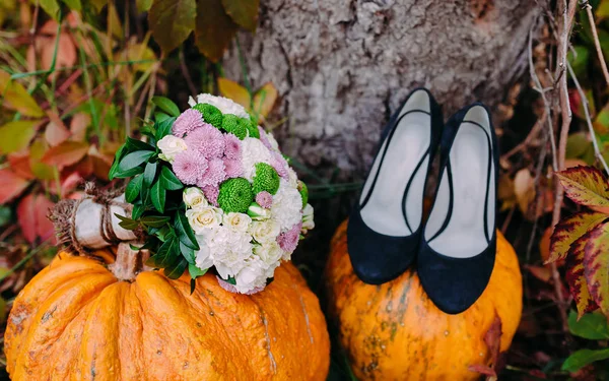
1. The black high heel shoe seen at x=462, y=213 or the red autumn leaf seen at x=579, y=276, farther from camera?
black high heel shoe
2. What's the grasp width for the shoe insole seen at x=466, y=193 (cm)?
6.7
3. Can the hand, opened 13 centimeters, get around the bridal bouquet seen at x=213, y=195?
No.
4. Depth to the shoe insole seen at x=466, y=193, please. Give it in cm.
89.5
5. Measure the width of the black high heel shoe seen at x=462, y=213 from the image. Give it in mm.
75
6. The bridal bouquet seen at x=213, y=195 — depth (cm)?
73.7
